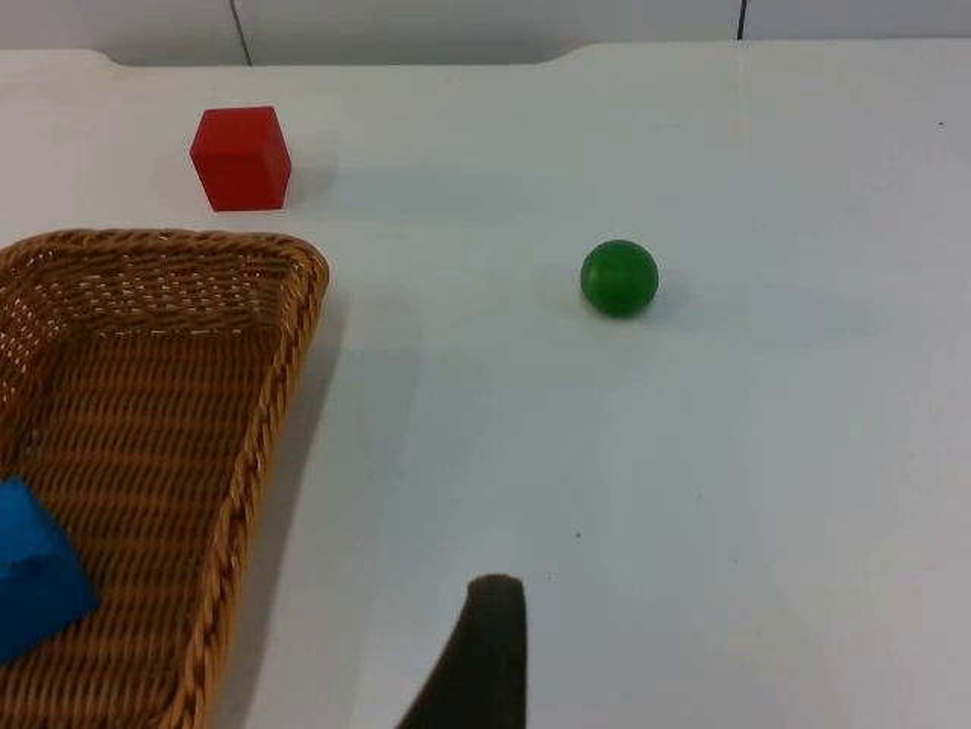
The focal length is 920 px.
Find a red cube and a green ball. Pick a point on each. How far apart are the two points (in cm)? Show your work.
Red cube: pixel (237, 152), depth ~ 59.3 cm
Green ball: pixel (618, 274), depth ~ 51.3 cm
Gap in the image plane ~ 24.7 cm
Depth gap = 59.3 - 51.3 = 8.0 cm
Distance = sqrt(gap in the image plane**2 + depth gap**2) = sqrt(24.7**2 + 8.0**2) = 26.0 cm
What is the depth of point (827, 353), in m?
0.51
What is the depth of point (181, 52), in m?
0.79
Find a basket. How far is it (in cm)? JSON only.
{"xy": [153, 345], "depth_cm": 53.3}
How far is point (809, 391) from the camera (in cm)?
49.4
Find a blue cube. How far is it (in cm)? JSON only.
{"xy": [46, 588], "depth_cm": 39.3}
